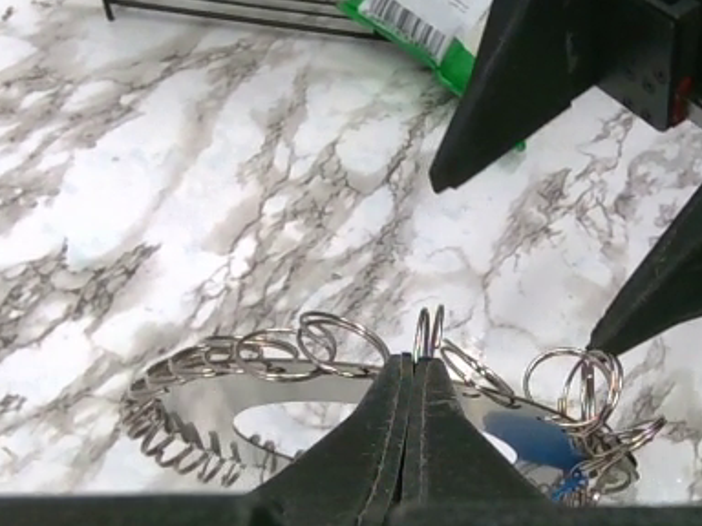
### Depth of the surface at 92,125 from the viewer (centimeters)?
54.6 cm.

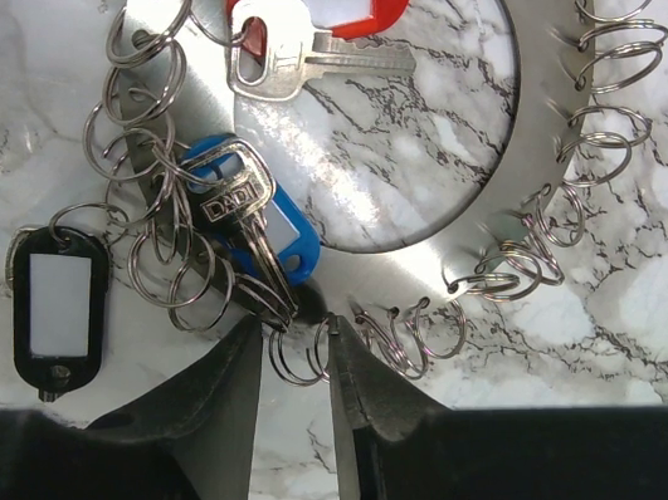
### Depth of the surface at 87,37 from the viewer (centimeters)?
11.0 cm.

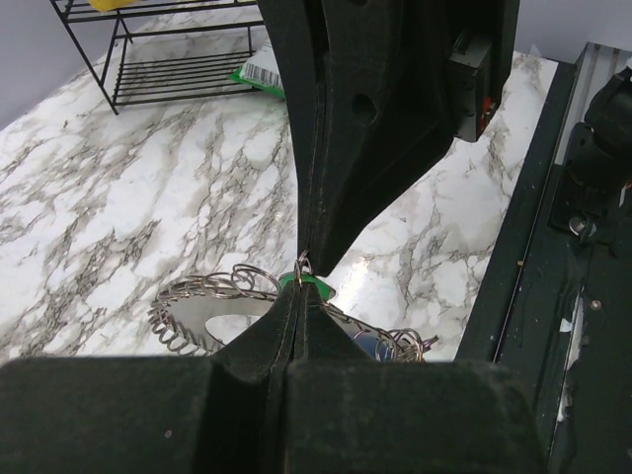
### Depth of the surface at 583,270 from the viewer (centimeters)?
43.0 cm.

